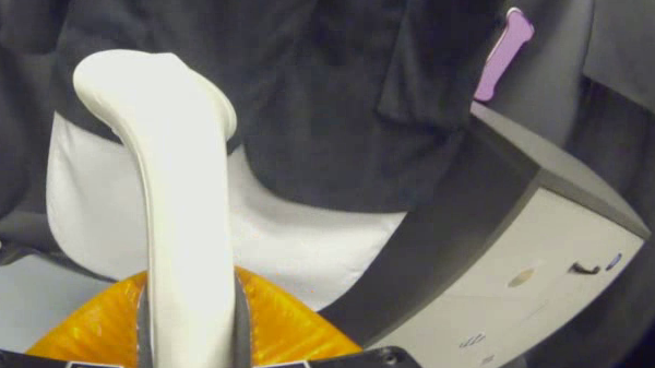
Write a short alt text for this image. Orange gripper pads holding a white handle-shaped object in front of dark cloth.
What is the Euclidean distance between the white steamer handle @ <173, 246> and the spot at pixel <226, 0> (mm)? 193 mm
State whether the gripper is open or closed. Closed around a white object
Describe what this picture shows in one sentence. A smooth white handle-like object stands upright in front of the camera between orange gripper pads, with dark fabric, a boxy black and pale machine, and a purple object behind it.
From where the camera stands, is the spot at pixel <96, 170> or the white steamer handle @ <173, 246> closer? the white steamer handle @ <173, 246>
